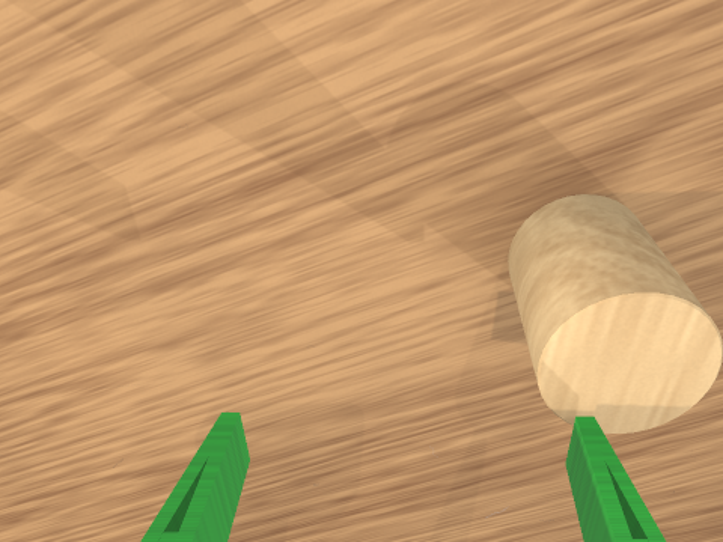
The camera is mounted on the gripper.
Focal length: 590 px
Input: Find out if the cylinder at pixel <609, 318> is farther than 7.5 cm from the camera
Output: yep
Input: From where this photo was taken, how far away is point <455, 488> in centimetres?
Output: Close to 20.6 cm.
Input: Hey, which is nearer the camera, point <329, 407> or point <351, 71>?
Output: point <351, 71>
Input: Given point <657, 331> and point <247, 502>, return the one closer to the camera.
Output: point <657, 331>
